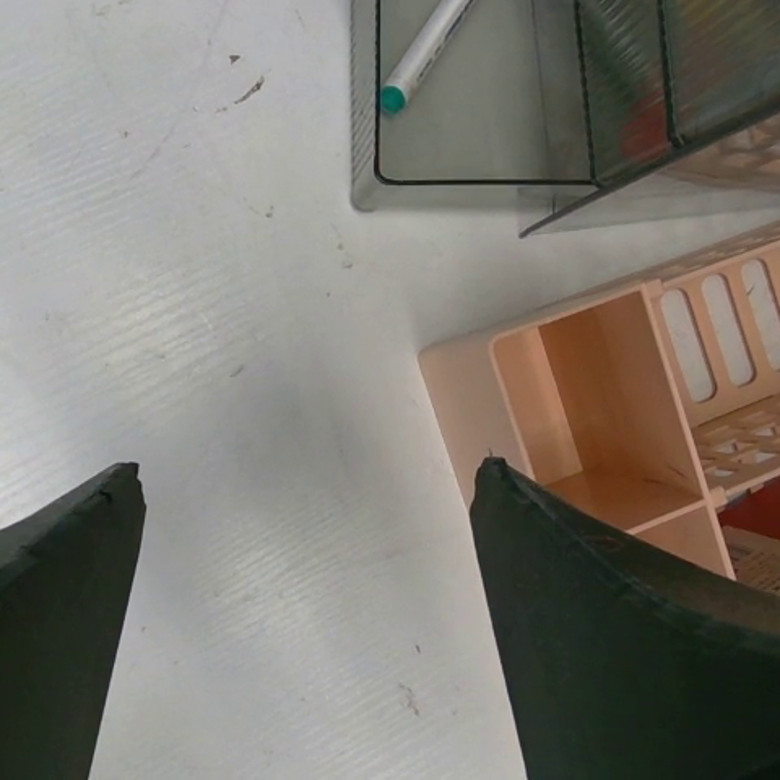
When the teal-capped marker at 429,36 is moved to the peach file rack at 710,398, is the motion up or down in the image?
down
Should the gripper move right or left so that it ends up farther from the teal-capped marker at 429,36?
left
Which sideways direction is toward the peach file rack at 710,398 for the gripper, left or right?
right
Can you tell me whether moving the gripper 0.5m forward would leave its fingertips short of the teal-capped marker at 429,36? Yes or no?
no
